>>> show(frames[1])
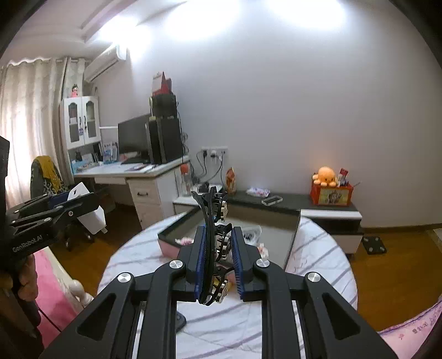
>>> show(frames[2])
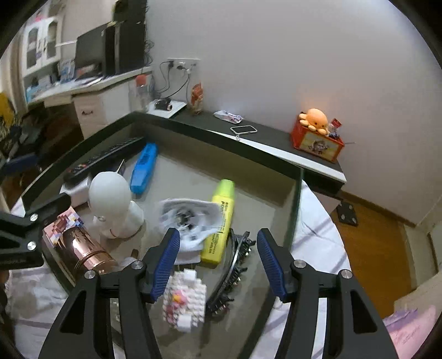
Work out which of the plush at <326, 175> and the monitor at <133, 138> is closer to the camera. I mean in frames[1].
The plush

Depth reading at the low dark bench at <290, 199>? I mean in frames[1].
Approx. 128.1 cm

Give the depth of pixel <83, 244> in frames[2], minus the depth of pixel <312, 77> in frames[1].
-88.0 cm

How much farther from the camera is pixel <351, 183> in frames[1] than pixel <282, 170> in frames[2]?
95.8 cm

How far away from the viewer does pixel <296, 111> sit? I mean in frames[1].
Approx. 114.1 cm

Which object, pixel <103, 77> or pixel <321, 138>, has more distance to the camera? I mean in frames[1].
Pixel <103, 77>

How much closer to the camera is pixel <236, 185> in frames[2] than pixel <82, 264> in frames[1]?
91.8 cm

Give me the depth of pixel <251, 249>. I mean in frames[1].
Approx. 9.4 cm

